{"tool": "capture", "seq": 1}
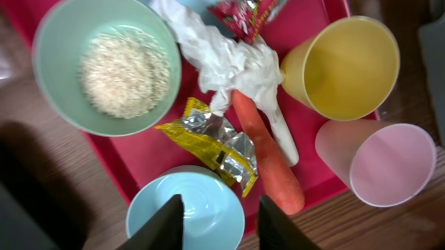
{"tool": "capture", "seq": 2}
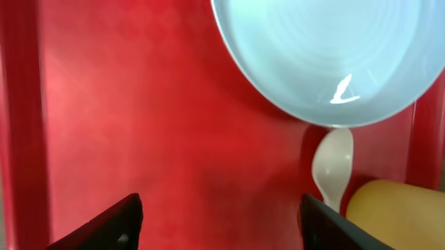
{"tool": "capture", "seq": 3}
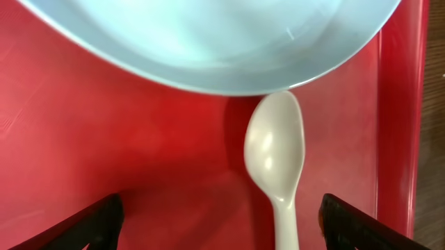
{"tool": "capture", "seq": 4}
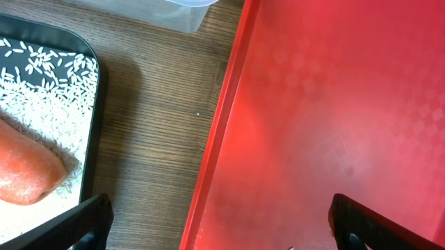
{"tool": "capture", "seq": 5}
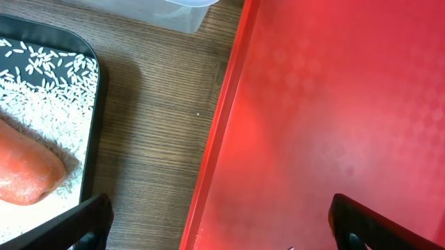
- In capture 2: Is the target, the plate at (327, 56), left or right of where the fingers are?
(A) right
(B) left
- (A)
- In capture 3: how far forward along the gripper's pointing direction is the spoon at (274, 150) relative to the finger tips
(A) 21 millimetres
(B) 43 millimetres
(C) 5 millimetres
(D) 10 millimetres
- (A)
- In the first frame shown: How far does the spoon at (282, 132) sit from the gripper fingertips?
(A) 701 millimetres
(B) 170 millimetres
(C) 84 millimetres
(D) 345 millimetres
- (B)
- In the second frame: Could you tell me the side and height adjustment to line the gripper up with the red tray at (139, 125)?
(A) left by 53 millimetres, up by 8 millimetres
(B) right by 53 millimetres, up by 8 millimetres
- (A)
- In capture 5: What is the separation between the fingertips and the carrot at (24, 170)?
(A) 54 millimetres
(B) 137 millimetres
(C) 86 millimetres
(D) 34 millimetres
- (B)
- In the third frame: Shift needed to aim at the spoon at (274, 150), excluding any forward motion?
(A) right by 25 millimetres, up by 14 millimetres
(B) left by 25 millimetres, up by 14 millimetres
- (A)
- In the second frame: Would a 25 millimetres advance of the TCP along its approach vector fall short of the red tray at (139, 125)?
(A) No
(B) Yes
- (B)
